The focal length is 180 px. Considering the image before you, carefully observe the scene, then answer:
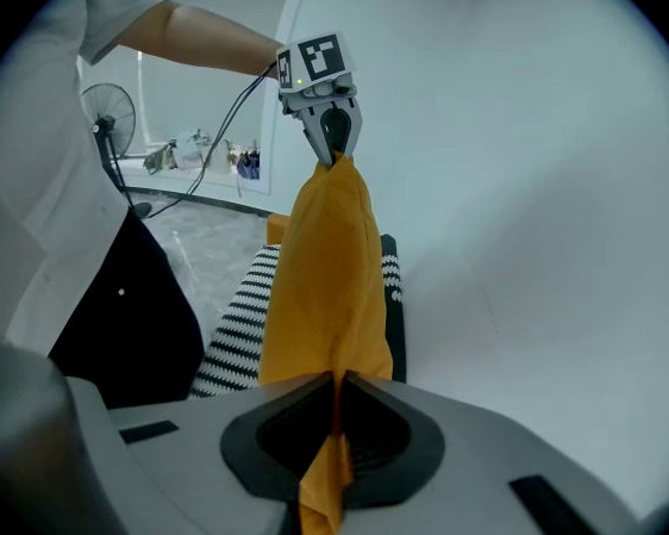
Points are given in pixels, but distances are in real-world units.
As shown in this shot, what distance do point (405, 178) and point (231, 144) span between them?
1.424m

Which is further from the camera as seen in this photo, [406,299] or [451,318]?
[406,299]

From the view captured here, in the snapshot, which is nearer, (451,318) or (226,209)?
(451,318)

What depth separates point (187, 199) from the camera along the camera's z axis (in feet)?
5.471

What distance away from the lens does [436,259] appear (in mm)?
508

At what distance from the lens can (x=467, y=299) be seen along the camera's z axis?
1.134ft

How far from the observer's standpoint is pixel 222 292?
1.136 metres

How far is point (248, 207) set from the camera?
5.503 ft

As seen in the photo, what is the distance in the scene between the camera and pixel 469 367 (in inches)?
10.74

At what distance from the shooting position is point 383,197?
1290 millimetres

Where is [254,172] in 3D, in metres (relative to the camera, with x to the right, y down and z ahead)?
(-0.698, -0.834, 1.412)

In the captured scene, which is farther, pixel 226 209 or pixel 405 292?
pixel 226 209

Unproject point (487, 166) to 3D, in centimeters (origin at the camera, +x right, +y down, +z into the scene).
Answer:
(40.2, -27.9, 35.7)

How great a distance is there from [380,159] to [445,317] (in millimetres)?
1221

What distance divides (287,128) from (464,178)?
4.164ft

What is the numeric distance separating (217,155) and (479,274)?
78.51 inches

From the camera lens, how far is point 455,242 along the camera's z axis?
1.446 ft

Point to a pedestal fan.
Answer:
(110, 122)
